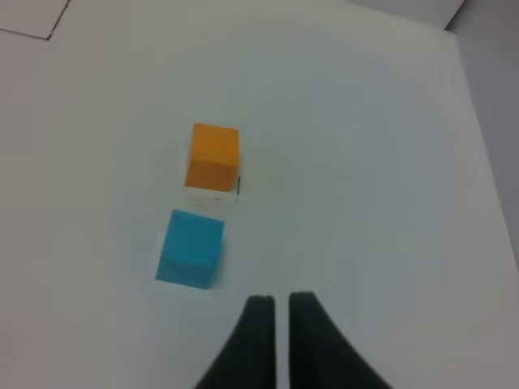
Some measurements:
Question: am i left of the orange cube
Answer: No.

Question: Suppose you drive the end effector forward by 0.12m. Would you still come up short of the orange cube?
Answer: Yes.

